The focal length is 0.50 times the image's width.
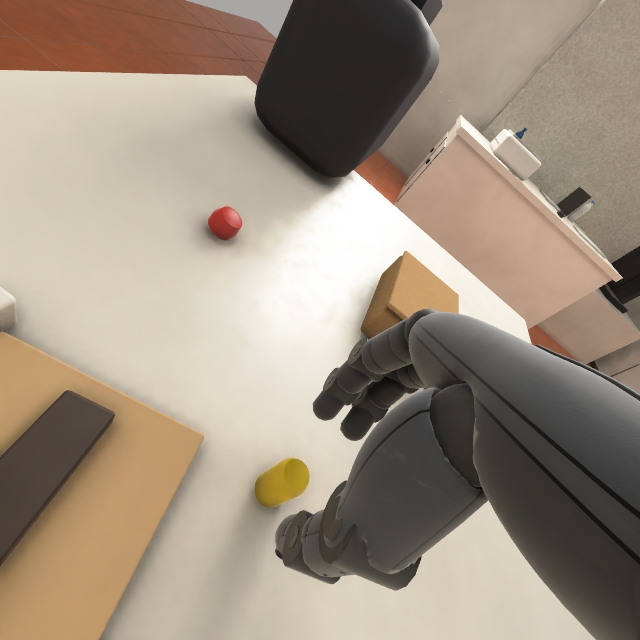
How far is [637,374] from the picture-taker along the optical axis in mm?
3129

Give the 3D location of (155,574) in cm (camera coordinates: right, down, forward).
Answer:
(-7.4, 11.4, 15.0)

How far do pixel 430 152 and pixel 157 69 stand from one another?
248.3 cm

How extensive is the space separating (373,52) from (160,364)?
0.410 meters

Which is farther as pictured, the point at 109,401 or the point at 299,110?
the point at 299,110

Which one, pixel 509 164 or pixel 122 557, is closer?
pixel 122 557

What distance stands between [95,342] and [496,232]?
120.88 inches

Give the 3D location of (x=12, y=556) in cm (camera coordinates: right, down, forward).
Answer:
(-11.1, 8.6, 12.2)

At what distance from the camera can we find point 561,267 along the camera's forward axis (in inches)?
107.24

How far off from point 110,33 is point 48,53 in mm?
633

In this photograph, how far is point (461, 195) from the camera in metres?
2.667

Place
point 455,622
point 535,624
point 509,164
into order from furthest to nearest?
1. point 509,164
2. point 535,624
3. point 455,622

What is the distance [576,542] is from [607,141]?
4282 millimetres

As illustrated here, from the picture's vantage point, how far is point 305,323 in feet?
0.994

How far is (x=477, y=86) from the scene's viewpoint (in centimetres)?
330.4

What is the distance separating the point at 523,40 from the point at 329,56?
3.883 m

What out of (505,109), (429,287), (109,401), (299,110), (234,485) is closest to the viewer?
(109,401)

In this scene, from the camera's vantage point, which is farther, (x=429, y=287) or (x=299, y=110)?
(x=299, y=110)

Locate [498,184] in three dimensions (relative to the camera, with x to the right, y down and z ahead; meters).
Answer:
(1.351, -1.025, 2.546)

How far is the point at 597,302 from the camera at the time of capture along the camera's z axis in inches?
122.36

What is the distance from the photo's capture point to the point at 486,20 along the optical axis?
3.034 meters

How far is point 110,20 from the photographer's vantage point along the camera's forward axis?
6.842 feet

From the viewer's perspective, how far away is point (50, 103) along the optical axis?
284 millimetres
